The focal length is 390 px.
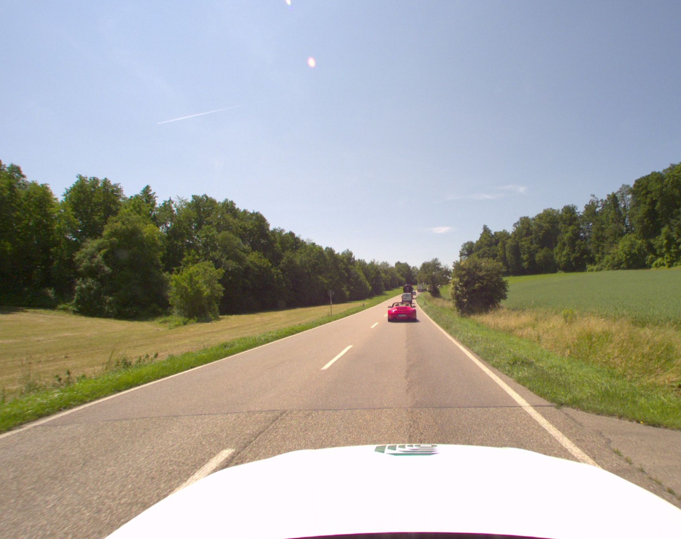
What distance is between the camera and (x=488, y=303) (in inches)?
1275

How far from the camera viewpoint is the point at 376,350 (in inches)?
440

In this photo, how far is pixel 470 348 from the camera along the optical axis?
35.2ft

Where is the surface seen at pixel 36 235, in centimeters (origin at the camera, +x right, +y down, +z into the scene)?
(-4349, -450, 6501)

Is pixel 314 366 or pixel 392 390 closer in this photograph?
pixel 392 390

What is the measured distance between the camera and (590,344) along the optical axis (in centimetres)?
1086

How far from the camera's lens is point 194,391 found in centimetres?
745

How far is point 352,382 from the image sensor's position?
7.10 metres

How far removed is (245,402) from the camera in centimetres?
620

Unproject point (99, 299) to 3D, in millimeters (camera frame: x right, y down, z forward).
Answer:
(-31483, 4174, 57668)

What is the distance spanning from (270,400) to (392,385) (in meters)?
2.04

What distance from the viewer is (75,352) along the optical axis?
2130 cm

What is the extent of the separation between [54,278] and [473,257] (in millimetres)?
63214

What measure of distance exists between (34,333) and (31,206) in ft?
132

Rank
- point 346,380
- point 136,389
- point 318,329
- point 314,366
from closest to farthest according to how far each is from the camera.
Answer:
point 346,380 → point 136,389 → point 314,366 → point 318,329

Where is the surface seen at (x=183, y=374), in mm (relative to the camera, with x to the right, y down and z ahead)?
(-3551, 2452, 9562)

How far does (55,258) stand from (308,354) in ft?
241

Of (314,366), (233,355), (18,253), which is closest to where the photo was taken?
(314,366)

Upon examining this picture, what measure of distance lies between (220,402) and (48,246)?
69.7 meters

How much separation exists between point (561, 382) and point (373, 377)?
3.44 m

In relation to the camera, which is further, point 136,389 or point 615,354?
point 615,354

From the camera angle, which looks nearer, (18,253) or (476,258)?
(476,258)

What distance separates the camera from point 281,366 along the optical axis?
9526 mm
